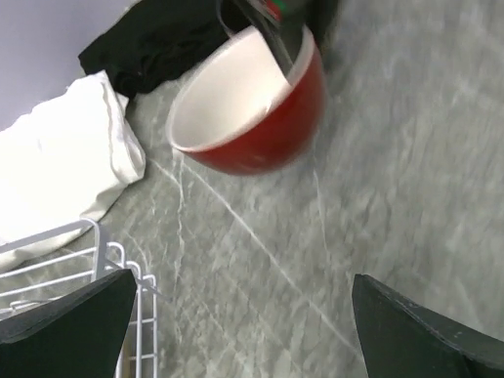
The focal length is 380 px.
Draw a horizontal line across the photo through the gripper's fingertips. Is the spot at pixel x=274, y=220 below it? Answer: no
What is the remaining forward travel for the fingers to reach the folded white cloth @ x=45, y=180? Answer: 25.0 cm
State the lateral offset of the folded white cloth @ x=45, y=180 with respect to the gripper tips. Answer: 24.7 cm to the left
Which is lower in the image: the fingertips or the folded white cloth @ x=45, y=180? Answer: the fingertips
